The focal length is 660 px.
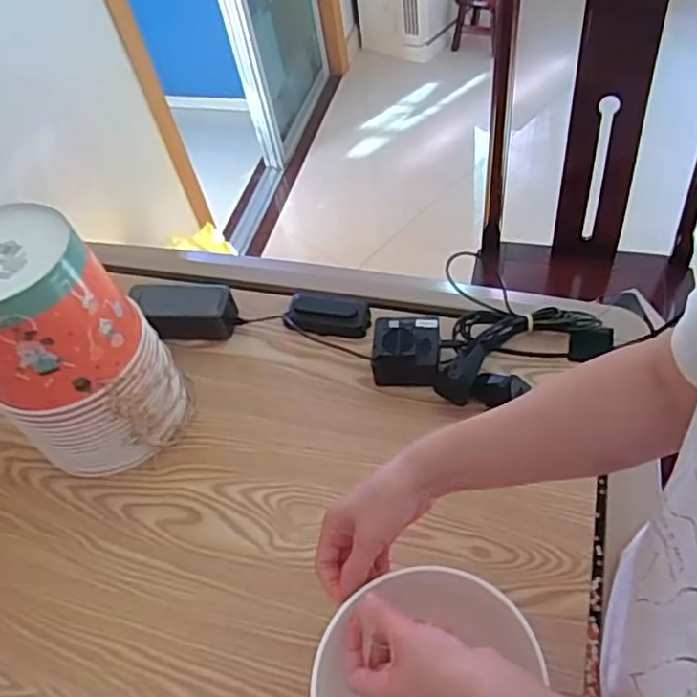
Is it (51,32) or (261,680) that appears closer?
(261,680)

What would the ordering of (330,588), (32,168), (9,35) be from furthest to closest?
(32,168) → (9,35) → (330,588)

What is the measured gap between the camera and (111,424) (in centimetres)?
69.4

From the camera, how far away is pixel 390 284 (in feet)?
2.886

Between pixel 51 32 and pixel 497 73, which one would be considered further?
pixel 51 32

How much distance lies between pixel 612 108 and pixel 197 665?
1090 millimetres

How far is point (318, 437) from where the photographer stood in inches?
29.31

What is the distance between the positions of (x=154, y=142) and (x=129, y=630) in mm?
1233

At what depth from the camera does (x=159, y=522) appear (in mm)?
707

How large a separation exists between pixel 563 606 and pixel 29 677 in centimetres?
49.4

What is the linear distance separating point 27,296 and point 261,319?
1.017 ft

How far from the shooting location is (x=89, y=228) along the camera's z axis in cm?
169.1

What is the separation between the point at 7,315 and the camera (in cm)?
57.1

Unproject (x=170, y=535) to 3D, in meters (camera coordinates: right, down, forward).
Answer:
(-0.180, 0.191, 0.696)

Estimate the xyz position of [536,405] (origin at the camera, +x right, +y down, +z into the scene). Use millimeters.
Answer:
(145, 44, 492)

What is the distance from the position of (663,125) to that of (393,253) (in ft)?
3.156

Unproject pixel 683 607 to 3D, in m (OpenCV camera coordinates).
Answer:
(0.189, 0.146, 0.358)

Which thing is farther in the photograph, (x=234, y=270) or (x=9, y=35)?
(x=9, y=35)

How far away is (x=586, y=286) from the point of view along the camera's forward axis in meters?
1.387

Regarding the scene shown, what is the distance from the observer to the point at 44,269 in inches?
23.50

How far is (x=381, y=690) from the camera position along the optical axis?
17.55 inches

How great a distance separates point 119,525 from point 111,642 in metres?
0.117

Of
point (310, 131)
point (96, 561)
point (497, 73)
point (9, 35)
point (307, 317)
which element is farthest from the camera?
point (310, 131)
